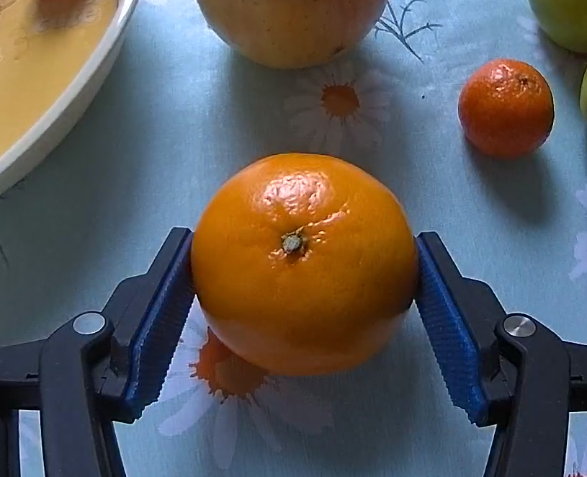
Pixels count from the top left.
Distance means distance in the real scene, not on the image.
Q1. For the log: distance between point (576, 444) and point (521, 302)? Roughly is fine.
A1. around 6 cm

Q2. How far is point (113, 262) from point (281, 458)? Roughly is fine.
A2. around 8 cm

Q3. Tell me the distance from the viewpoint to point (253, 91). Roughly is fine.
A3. around 16 cm

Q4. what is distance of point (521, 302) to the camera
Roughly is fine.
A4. around 14 cm

